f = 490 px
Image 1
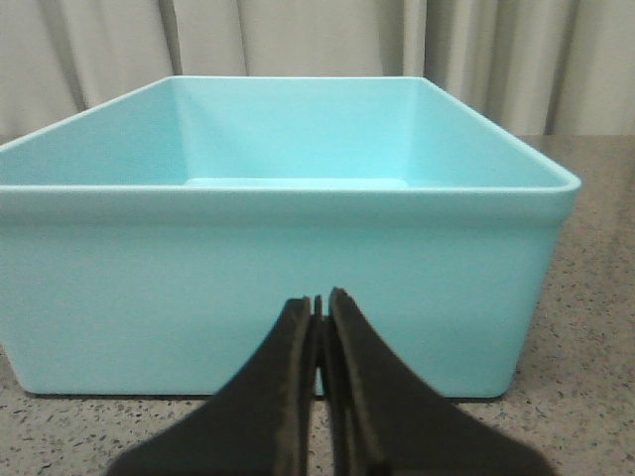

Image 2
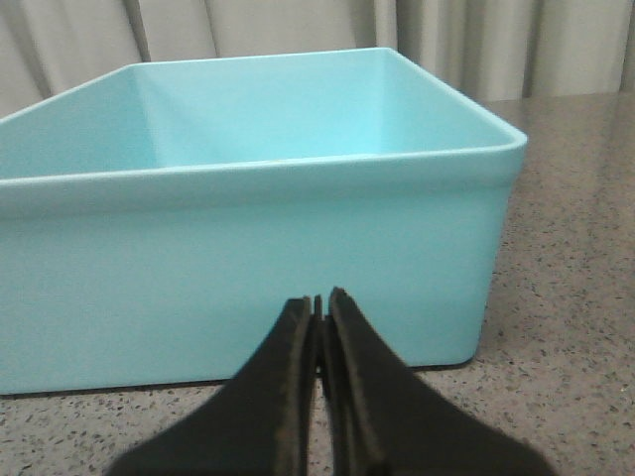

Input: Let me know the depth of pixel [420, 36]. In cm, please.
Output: 66.6
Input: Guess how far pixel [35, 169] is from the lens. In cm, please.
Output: 27.3
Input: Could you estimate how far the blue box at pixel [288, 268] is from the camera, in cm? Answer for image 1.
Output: 18.3
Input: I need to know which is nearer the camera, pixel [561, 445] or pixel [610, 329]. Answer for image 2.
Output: pixel [561, 445]
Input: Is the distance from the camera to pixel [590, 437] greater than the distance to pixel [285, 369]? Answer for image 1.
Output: yes
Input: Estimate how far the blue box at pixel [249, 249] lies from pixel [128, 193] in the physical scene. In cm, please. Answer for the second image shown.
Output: 4.6
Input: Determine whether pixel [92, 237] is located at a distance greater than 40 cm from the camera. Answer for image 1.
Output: no
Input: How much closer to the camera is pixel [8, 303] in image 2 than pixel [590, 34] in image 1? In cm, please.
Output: 45.9
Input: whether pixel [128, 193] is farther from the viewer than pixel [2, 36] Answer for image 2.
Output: no
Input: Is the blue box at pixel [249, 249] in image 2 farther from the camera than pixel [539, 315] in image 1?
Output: no
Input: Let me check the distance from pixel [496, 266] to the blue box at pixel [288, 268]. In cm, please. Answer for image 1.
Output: 7.7
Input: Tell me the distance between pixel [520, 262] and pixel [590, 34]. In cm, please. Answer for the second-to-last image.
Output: 60.3
